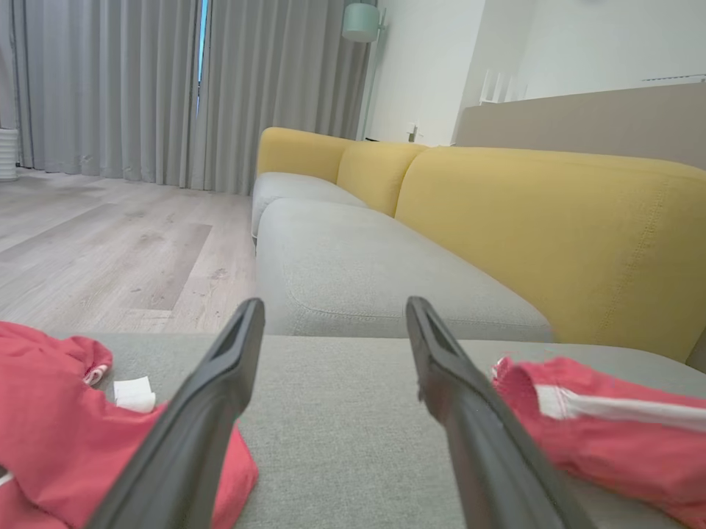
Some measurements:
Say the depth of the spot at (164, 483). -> 6 centimeters
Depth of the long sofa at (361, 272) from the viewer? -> 71 centimeters
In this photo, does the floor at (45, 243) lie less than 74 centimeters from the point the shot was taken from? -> no
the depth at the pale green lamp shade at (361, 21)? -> 280 centimeters
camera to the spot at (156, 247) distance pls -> 163 centimeters
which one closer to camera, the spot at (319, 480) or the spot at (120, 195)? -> the spot at (319, 480)
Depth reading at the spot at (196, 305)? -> 119 centimeters
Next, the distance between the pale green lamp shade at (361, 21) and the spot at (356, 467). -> 325 centimeters
